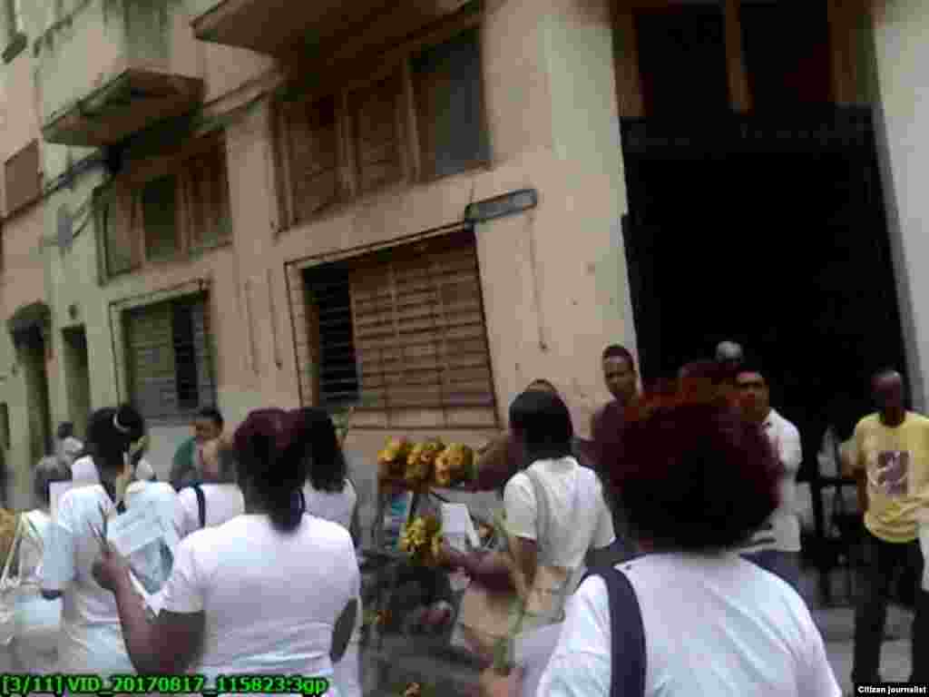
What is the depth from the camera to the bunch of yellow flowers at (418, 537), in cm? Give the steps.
Edges: (422, 514), (422, 565)
Real span across the line of sight ≈ 25.6 cm
Apparent span = 565 − 514 = 51 px
Focal length ≈ 990 px
Distance from the camera = focal length × real span / apparent span = 990 × 25.6 / 51 = 496.9 cm
